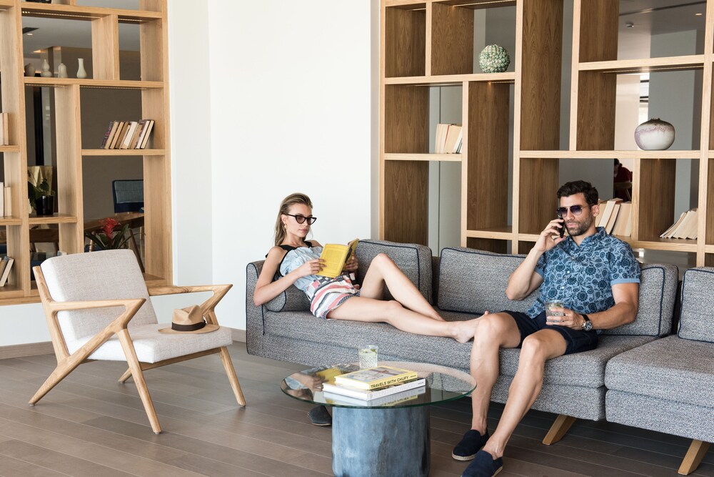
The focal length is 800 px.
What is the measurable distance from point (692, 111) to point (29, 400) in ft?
30.7

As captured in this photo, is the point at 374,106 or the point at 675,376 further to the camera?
the point at 374,106

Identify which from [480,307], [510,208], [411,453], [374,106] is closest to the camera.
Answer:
[411,453]

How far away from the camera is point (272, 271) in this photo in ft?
15.0

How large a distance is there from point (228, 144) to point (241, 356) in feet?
5.30

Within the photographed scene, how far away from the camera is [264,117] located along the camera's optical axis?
5793 millimetres

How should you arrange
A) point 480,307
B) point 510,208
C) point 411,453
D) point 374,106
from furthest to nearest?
point 510,208 > point 374,106 > point 480,307 > point 411,453

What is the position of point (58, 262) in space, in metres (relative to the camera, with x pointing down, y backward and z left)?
(0.13, -4.36, 1.62)

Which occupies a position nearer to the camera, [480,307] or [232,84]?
[480,307]

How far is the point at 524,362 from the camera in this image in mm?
3408

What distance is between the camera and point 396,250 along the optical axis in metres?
4.71

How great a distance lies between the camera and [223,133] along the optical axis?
606 cm

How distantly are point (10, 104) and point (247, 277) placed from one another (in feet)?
7.59

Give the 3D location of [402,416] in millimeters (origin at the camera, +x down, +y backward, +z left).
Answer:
(700, -3156, -178)

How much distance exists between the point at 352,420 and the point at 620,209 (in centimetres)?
217

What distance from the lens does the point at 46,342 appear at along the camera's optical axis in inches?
221

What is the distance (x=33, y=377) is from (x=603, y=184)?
664cm

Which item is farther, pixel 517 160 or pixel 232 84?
pixel 232 84

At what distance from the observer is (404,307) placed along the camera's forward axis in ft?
14.0

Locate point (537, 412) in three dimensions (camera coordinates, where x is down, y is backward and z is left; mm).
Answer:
(921, -4258, -961)

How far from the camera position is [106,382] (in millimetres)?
4855

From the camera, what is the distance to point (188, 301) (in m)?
6.11

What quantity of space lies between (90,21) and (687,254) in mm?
7726
